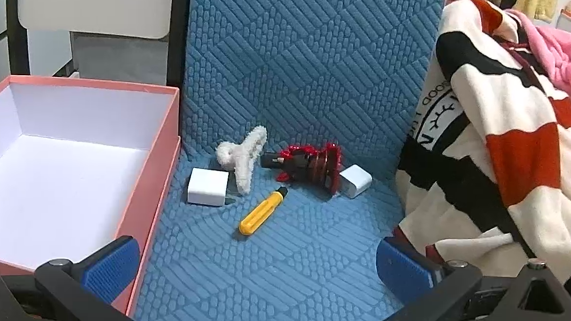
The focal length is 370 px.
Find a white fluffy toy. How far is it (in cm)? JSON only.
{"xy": [236, 158], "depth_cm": 54.9}
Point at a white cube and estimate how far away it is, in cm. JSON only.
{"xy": [206, 188], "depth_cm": 50.3}
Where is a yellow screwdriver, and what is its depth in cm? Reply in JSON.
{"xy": [264, 210], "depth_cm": 49.1}
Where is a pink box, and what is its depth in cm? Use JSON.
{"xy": [49, 168], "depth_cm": 51.8}
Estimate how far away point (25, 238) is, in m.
0.407
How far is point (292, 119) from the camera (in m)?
0.572
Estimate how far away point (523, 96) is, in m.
0.405
